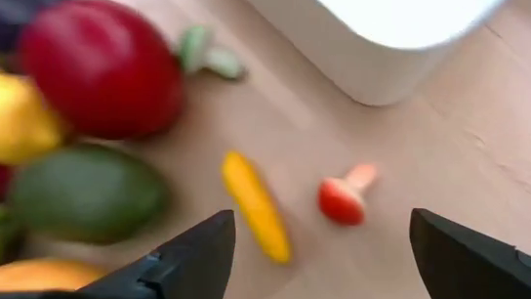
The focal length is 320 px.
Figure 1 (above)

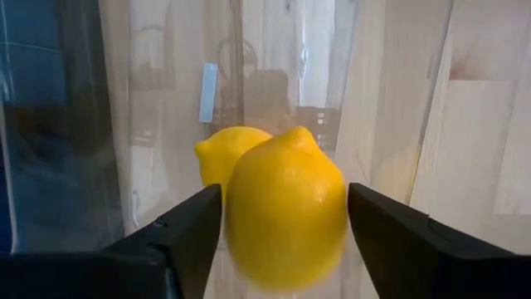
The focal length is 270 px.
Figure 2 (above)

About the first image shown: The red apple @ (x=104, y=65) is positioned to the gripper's left.
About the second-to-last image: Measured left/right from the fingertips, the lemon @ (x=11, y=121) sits sixteen centimetres left.
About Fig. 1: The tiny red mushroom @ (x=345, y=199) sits five centimetres from the gripper's fingertips.
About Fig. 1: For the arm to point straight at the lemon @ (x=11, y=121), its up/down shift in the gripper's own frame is two centimetres up.
